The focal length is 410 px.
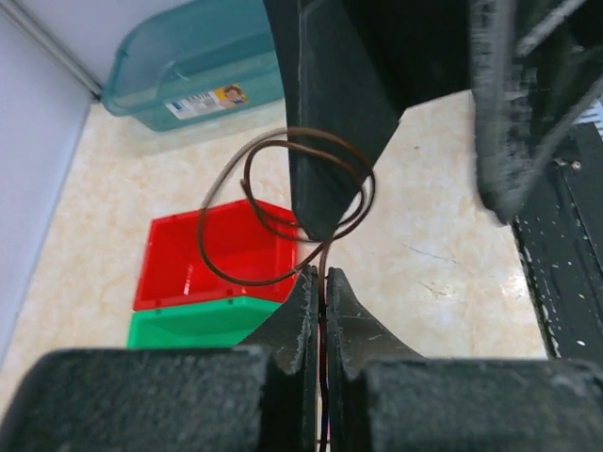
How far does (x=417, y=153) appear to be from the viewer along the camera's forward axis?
525 mm

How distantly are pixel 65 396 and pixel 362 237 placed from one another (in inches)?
18.66

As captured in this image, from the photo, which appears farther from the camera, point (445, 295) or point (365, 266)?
point (365, 266)

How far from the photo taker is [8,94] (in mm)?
720

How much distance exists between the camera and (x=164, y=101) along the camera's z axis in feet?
2.091

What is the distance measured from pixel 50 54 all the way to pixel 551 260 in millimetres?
925

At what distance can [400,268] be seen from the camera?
1.511 ft

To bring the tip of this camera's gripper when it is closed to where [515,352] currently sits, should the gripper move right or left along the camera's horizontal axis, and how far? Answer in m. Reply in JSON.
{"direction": "right", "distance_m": 0.199}

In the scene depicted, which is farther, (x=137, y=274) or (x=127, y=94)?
(x=127, y=94)

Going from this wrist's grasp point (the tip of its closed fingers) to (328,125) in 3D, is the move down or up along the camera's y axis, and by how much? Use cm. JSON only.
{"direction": "up", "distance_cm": 5.1}

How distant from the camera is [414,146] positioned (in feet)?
1.746

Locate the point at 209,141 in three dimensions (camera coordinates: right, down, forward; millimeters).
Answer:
(-149, -138, 675)

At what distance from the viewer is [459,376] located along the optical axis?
3.1 cm

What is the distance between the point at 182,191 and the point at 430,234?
1.256 ft

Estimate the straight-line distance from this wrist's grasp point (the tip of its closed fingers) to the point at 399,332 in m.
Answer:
0.311

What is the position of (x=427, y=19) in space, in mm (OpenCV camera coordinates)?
(44, -72, 139)

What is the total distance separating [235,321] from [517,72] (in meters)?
0.420

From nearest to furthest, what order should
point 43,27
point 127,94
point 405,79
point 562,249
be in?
point 405,79, point 562,249, point 127,94, point 43,27

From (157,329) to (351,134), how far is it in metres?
0.415

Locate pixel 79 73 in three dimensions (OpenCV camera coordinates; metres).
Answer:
(-0.455, -0.313, 0.856)

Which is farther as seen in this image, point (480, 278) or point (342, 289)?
point (480, 278)

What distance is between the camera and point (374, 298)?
0.456 meters

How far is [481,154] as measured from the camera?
8.0cm

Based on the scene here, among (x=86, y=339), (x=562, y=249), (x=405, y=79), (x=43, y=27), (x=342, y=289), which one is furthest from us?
(x=43, y=27)

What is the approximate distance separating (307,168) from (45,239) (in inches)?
28.45

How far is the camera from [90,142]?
0.791 m

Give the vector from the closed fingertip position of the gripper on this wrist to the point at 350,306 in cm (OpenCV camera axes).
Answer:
(0.4, 0.1, -4.5)
